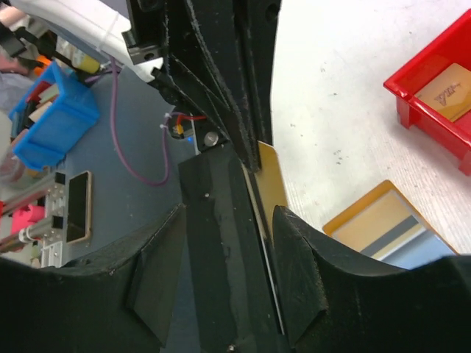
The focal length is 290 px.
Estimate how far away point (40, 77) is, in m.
0.74
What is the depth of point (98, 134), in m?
0.74
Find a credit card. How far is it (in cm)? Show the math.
Pixel: (448, 91)
Edge pixels: (436, 76), (466, 112)
Apparent size = sqrt((466 - 436)**2 + (112 - 76)**2) = 47 px
Actual size ~ 5.9 cm
Depth = focal length * actual size / apparent size = 290 * 5.9 / 47 = 36.4 cm
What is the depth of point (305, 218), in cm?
41.8
